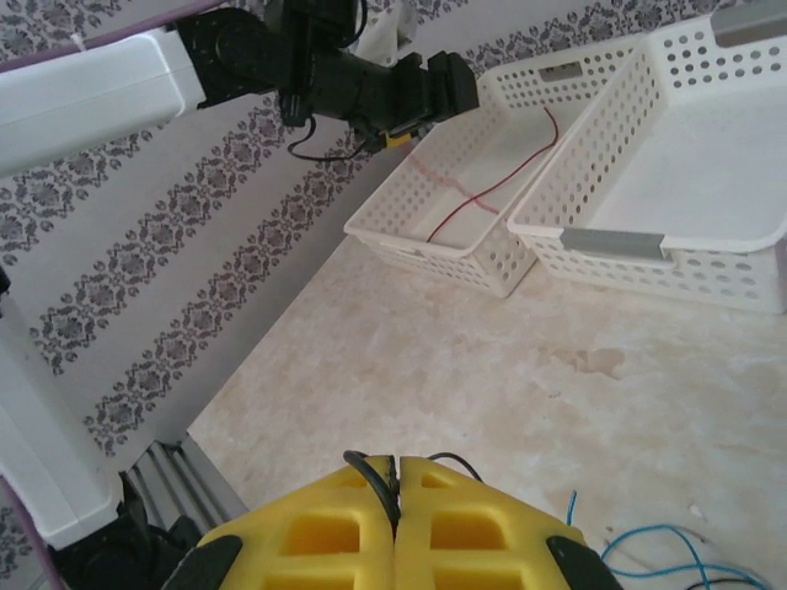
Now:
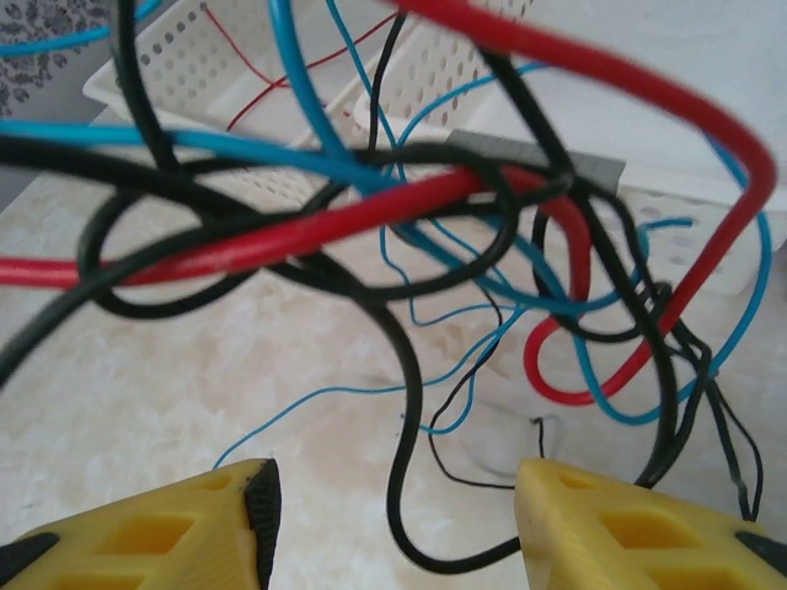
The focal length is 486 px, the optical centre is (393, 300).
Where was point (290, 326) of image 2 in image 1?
[474, 360]
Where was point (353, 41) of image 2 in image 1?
[509, 174]
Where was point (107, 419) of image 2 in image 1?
[362, 422]
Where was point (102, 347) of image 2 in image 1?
[356, 382]
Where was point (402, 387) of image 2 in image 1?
[547, 390]
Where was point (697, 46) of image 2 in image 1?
[765, 144]
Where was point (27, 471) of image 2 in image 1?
[317, 453]
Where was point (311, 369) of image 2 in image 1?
[488, 384]
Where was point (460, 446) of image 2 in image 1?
[586, 422]
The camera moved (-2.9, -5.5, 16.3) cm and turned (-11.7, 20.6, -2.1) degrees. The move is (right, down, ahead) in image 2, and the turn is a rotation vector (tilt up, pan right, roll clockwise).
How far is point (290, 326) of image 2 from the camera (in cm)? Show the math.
In image 1: (474, 360)
Lens distortion: small
Corrected for the turn = (474, 360) rotated by (11.7, -20.6, 2.1) degrees = (296, 259)
Parallax in y = 259 - 326 = -67 px
Pixels from centre = 259 - 300 = -41 px
Depth = (focal length * move down - pixels from centre * move ahead) / parallax = (486 * (-5.5) - (-41) * 16.3) / (-67) = (-2673 - (-668.3)) / (-67) = -2004.7 / (-67) = 29.9 cm
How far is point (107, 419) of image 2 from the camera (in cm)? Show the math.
In image 1: (362, 422)
Lens distortion: small
Corrected for the turn = (362, 422) rotated by (11.7, -20.6, 2.1) degrees = (174, 321)
Parallax in y = 321 - 419 = -98 px
Pixels from centre = 321 - 300 = 21 px
Depth = (focal length * move down - pixels from centre * move ahead) / parallax = (486 * (-5.5) - 21 * 16.3) / (-98) = (-2673 - 342.3) / (-98) = -3015.3 / (-98) = 30.8 cm
